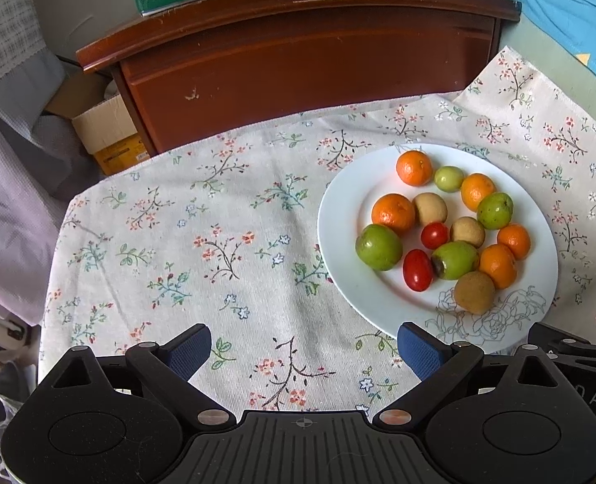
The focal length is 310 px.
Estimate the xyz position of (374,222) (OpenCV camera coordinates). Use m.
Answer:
(0.055, -0.014, 0.218)

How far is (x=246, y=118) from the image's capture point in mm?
319

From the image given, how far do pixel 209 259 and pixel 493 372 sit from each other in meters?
0.215

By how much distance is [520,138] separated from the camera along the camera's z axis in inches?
11.44

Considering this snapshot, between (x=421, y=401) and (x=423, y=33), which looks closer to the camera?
(x=421, y=401)

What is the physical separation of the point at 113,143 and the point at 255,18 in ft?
0.998

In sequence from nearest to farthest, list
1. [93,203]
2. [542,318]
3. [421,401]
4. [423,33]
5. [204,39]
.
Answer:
[421,401], [542,318], [204,39], [423,33], [93,203]

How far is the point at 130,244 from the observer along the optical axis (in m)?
0.262

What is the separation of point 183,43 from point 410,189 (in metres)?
0.249

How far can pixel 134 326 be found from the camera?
21.3cm

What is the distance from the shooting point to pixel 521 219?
219 mm

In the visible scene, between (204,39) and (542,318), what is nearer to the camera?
(542,318)

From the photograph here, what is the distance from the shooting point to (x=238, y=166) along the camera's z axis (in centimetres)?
30.3

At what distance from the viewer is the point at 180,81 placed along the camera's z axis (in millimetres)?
263

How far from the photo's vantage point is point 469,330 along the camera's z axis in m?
0.172

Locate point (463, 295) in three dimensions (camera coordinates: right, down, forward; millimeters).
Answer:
(106, 33, 176)

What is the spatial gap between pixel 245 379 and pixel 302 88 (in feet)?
0.930
